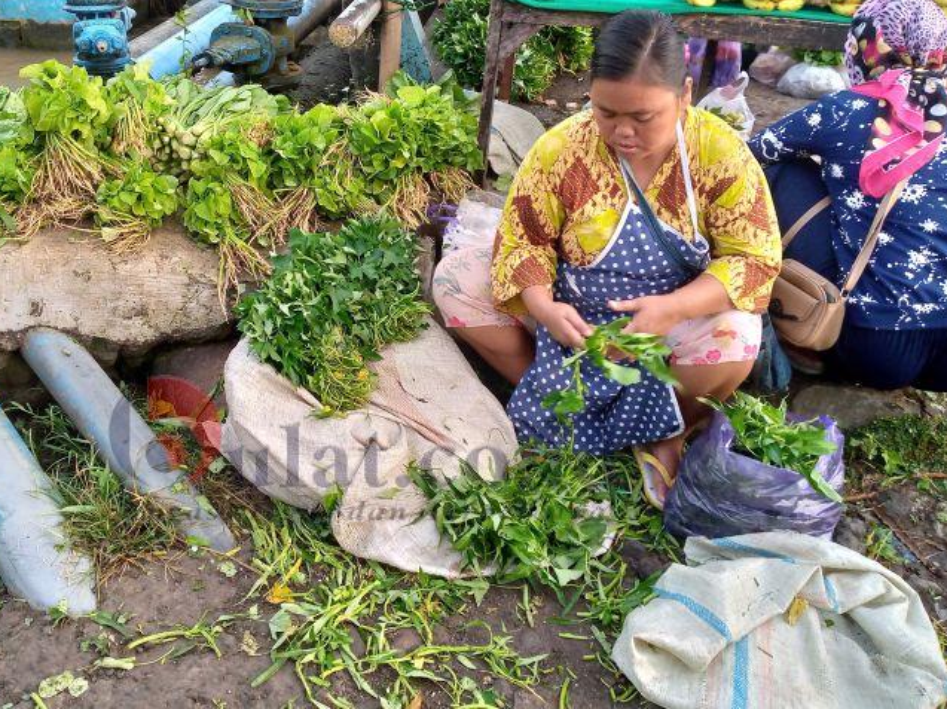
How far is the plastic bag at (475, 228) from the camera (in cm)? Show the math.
Edge pixels: (444, 227), (497, 227)
Real span ≈ 20.4 cm
Apparent span = 497 − 444 = 53 px
Focal length ≈ 920 px
Depth = focal length × real span / apparent span = 920 × 20.4 / 53 = 354.1 cm
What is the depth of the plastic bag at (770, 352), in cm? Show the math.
Edge pixels: (769, 314), (753, 390)
Real span ≈ 27.0 cm
Apparent span = √((769 − 753)² + (390 − 314)²) = 78 px
Depth = focal length × real span / apparent span = 920 × 27.0 / 78 = 318.5 cm
